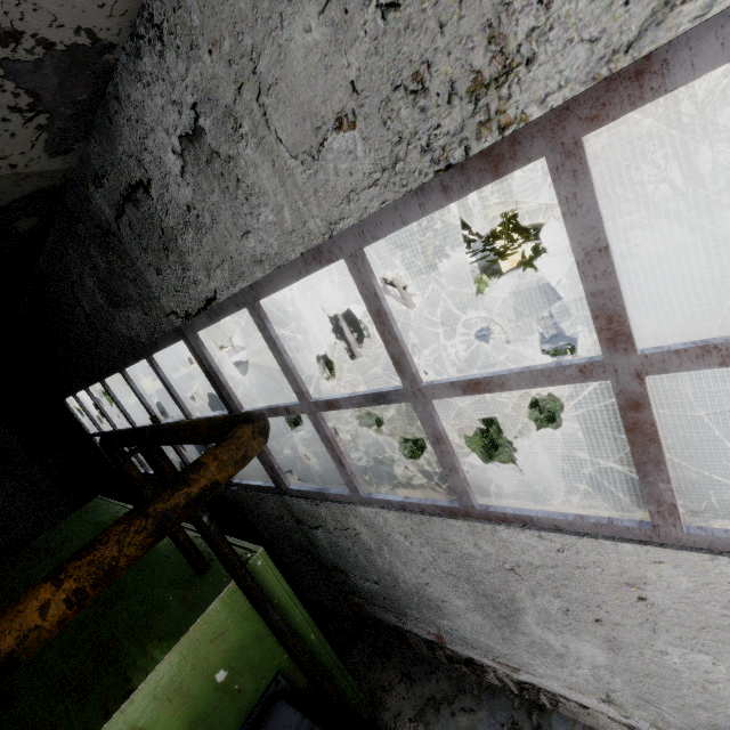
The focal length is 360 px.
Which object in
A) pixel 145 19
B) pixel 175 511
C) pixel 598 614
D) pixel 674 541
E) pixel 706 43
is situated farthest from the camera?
pixel 598 614

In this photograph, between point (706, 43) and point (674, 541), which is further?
point (674, 541)

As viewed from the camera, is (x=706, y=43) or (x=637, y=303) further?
(x=637, y=303)

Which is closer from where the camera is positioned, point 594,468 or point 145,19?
point 145,19

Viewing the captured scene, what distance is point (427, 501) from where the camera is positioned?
3.34 meters

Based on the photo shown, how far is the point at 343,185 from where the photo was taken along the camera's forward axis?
86.1 inches

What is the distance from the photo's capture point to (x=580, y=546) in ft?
8.37

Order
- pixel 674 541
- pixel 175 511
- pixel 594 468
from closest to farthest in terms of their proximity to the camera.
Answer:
1. pixel 175 511
2. pixel 674 541
3. pixel 594 468

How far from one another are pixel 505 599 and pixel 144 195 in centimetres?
490

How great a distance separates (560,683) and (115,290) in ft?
21.2

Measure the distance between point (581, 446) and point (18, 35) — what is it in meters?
8.43

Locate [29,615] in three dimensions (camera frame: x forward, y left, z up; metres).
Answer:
(0.83, 0.76, -0.57)

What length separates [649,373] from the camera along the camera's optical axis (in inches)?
72.1

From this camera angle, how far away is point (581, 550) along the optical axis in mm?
2561

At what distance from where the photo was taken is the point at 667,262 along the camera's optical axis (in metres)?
13.3

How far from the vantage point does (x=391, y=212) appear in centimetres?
215

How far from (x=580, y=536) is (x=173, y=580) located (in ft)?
11.7

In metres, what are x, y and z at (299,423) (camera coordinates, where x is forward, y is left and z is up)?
(15.02, 2.70, -2.42)

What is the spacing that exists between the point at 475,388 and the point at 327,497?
8.50 feet

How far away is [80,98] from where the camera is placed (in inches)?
112

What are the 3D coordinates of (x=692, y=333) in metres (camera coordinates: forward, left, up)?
(8.73, -7.84, 0.75)

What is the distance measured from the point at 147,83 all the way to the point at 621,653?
5562 millimetres

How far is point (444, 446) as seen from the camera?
285 cm
